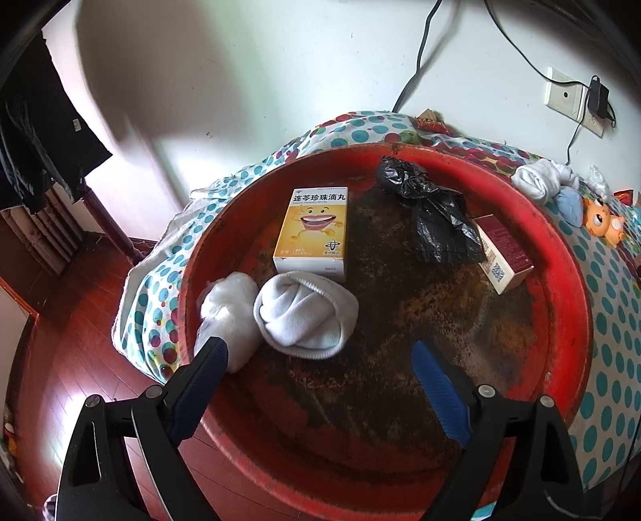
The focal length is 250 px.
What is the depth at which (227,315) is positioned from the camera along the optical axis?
13.9 cm

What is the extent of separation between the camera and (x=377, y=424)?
4.89 inches

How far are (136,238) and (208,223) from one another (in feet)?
3.482

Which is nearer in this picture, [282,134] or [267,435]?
[267,435]

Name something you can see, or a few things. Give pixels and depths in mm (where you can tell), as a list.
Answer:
- dark red box (505, 257): 149 mm
- black plastic bag (435, 217): 187 mm
- round red tray (569, 289)
- yellow medicine box (315, 231): 184 mm
- rolled white sock (307, 315): 127 mm

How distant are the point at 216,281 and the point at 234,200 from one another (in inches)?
3.30

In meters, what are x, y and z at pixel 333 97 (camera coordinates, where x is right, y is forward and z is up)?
(0.026, 0.383, 0.331)

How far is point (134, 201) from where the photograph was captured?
33.78 inches

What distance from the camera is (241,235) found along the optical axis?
22.1 centimetres

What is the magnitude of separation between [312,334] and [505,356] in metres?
0.140

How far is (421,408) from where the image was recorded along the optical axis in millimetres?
126

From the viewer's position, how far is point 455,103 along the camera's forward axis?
12.31 inches

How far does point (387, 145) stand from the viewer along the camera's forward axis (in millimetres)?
247

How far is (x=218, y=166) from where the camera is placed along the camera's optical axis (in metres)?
0.596

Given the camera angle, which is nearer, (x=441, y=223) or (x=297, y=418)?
(x=297, y=418)

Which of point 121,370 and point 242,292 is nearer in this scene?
point 242,292

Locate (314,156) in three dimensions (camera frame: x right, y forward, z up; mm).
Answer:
(-6, 250, 127)

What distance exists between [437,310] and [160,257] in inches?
20.41
